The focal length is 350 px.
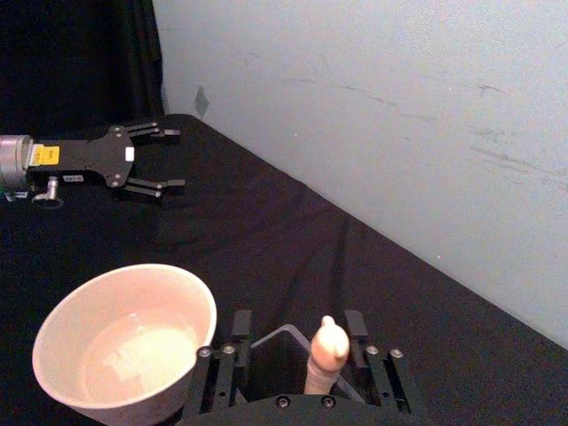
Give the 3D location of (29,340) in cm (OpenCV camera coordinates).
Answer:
(-23.9, 12.1, 32.9)

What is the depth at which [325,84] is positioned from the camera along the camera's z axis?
49.7 cm

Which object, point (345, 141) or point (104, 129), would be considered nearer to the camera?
point (345, 141)

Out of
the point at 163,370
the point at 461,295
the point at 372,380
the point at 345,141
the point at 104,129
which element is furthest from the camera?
the point at 104,129

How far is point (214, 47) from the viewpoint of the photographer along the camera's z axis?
692 millimetres

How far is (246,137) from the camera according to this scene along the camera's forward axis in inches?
27.82

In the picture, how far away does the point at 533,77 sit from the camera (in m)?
0.30

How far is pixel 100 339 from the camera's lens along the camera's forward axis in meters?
0.31

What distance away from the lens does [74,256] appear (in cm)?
42.7

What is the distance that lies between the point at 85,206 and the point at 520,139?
0.56 m

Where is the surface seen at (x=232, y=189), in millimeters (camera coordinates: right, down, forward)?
(-82, -39, 577)

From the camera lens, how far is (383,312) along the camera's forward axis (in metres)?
0.38

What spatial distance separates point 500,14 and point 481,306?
0.29 metres

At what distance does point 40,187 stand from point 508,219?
1.589ft

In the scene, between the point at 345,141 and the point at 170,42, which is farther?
the point at 170,42

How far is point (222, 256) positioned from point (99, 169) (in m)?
0.17

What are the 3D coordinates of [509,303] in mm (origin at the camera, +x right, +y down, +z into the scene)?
(255, 102, 388)

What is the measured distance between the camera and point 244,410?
0.10m

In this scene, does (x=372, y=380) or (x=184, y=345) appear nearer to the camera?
(x=372, y=380)

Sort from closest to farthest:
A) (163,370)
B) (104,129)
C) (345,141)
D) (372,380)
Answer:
(372,380) < (163,370) < (345,141) < (104,129)

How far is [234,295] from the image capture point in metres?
0.39

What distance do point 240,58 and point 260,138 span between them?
14.9 centimetres

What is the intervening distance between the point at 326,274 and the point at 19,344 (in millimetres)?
318
